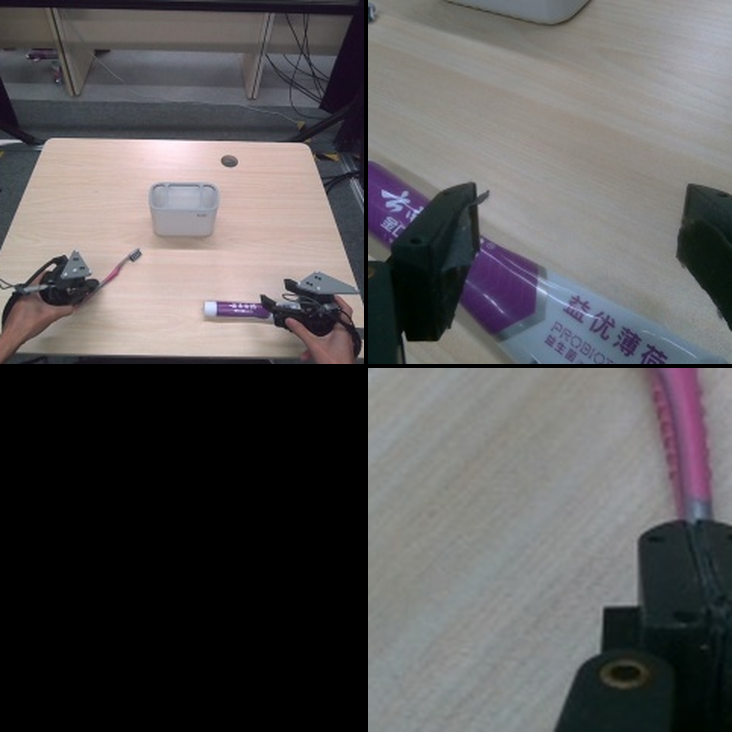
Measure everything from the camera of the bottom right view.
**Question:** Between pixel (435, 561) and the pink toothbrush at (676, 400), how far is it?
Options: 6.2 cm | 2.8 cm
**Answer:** 6.2 cm

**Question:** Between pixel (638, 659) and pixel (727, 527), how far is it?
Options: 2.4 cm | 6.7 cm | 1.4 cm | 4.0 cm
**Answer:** 4.0 cm

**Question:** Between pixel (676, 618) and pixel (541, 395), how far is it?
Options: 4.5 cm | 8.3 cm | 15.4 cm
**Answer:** 8.3 cm

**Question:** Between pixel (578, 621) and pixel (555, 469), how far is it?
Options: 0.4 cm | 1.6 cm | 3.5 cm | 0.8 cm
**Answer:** 3.5 cm

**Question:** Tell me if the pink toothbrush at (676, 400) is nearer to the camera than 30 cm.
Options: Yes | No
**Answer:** Yes

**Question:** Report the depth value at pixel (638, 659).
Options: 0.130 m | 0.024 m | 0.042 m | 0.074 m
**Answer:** 0.074 m

